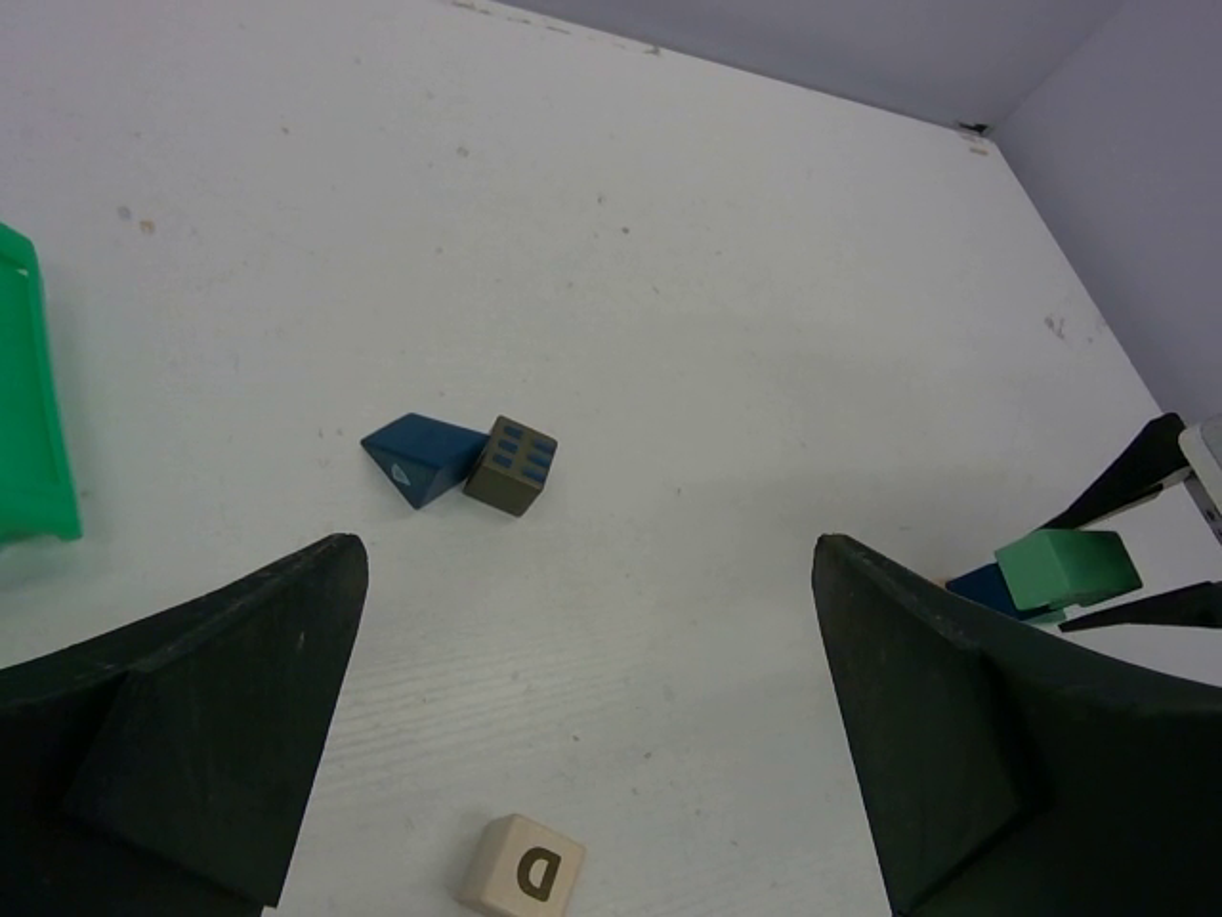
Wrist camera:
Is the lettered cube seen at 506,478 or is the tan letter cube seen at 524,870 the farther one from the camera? the lettered cube
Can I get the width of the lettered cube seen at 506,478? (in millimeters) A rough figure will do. 29 millimeters
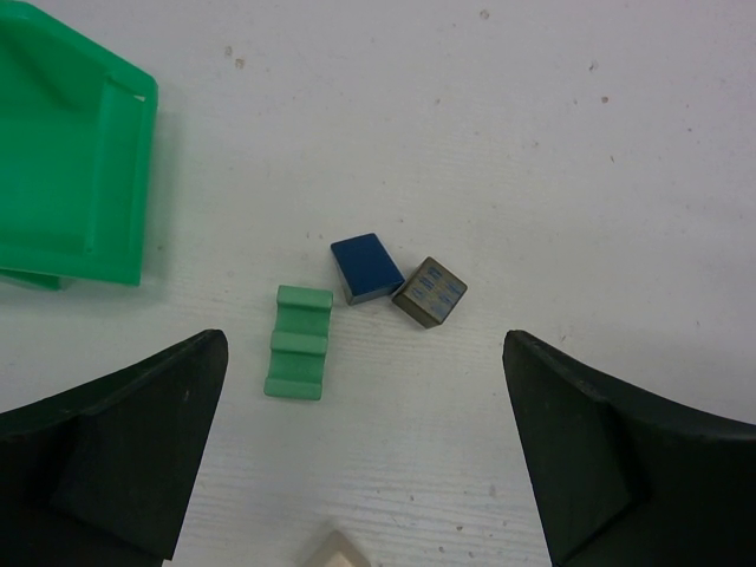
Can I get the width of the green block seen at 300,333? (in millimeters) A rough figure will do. 29 millimeters
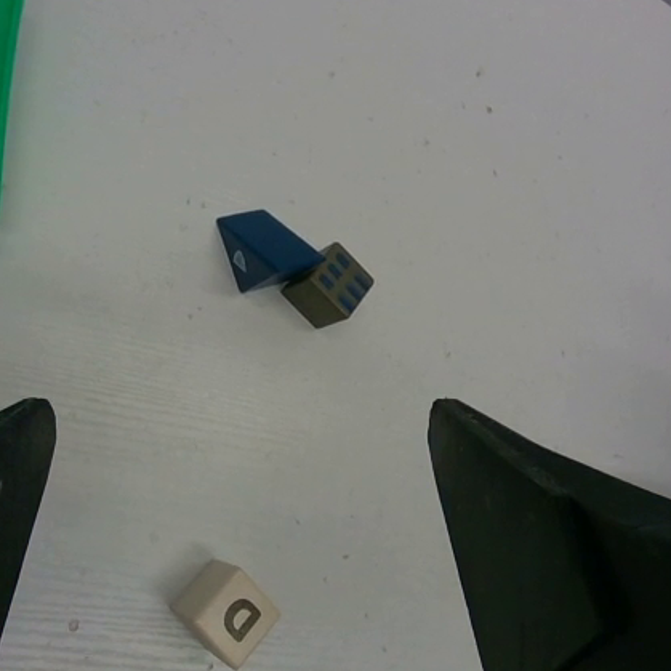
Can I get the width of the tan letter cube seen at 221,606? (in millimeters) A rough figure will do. 38 millimeters
